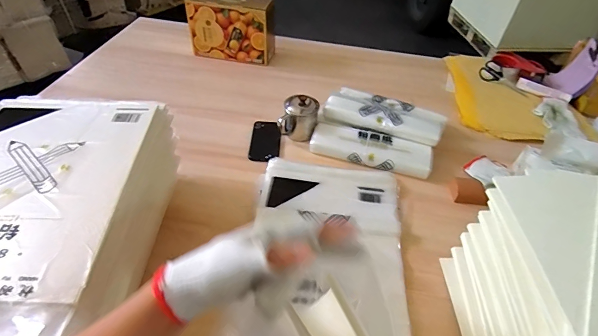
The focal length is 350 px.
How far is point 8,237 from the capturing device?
1.379 feet

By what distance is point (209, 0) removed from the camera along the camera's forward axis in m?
1.013

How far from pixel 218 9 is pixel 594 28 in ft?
6.568

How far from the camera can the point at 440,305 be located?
2.037 ft

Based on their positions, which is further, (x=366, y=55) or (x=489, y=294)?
(x=366, y=55)

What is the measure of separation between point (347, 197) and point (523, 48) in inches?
75.19

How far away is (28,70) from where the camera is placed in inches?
75.06

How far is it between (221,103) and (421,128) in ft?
1.835

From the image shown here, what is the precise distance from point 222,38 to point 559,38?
191.3 centimetres

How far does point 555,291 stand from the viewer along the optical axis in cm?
38.4

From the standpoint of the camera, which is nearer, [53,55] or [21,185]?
[21,185]

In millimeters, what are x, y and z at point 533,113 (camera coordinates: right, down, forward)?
(656, -152, 971)

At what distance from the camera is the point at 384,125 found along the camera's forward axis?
846 mm

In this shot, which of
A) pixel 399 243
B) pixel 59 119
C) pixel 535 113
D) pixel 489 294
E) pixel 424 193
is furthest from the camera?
pixel 535 113

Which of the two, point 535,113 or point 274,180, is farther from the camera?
point 535,113

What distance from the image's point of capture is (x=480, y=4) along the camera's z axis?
7.597 ft

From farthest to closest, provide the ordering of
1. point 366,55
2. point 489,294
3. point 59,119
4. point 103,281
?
point 366,55
point 59,119
point 489,294
point 103,281

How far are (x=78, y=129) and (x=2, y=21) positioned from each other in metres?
1.667

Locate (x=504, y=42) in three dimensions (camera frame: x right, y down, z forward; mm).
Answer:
(1209, -739, 2045)

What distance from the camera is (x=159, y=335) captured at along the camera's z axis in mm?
297

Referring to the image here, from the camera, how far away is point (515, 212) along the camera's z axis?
47.8cm

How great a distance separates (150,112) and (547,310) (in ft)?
2.098

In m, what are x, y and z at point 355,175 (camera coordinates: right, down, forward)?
(0.134, 0.018, 0.814)
